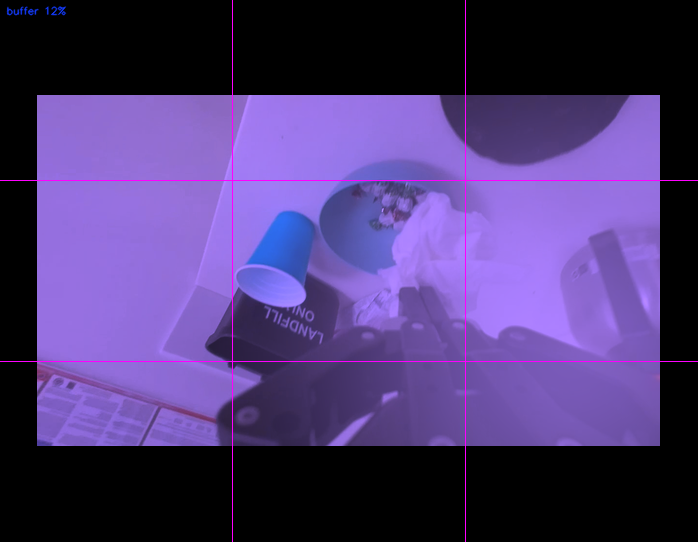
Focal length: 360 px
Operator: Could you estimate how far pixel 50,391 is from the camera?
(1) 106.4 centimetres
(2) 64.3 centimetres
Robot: 2
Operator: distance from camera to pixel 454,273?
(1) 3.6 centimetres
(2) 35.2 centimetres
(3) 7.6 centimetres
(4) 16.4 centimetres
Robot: 4
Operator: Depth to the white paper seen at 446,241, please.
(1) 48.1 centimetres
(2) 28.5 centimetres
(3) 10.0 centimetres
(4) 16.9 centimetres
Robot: 4
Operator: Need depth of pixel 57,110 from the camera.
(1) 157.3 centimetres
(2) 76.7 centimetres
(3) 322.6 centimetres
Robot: 2
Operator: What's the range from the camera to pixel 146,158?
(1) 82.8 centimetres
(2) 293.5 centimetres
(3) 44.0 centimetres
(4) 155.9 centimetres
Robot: 1
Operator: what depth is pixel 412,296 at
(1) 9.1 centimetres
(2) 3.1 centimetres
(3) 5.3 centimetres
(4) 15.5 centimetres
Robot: 4
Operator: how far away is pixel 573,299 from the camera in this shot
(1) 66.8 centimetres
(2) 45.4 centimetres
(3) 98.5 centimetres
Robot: 2
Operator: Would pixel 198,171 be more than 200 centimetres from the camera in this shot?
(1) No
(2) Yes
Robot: 1
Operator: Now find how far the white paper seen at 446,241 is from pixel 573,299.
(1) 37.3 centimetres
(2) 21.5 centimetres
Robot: 1
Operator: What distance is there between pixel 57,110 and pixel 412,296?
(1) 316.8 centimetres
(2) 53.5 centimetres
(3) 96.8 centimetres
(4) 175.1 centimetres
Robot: 3
